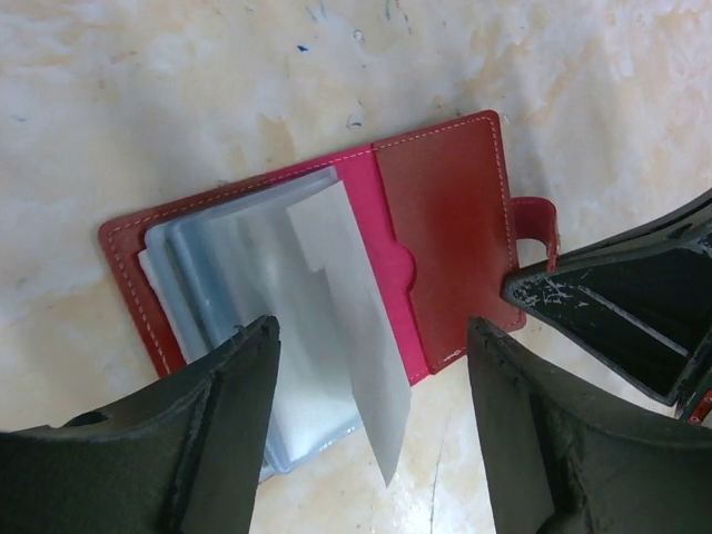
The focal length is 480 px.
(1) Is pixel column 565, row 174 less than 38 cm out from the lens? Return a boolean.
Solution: True
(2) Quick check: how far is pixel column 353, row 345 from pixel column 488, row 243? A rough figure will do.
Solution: Best guess: 8 cm.
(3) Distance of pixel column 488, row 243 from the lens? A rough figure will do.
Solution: Close to 22 cm.
